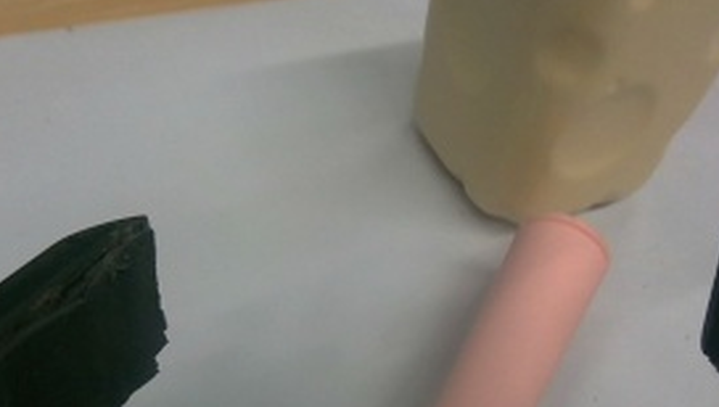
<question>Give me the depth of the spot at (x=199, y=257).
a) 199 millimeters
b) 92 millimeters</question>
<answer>a)</answer>
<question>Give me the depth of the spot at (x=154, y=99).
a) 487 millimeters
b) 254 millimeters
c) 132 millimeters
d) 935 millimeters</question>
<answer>b)</answer>
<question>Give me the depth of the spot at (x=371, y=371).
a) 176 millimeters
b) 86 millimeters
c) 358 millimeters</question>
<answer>a)</answer>
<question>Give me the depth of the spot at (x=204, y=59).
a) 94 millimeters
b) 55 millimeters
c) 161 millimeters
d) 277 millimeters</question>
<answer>d)</answer>
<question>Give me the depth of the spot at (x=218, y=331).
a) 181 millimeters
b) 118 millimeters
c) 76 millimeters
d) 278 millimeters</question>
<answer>a)</answer>
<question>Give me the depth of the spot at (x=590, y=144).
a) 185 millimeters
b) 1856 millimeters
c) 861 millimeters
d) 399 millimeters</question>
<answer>a)</answer>
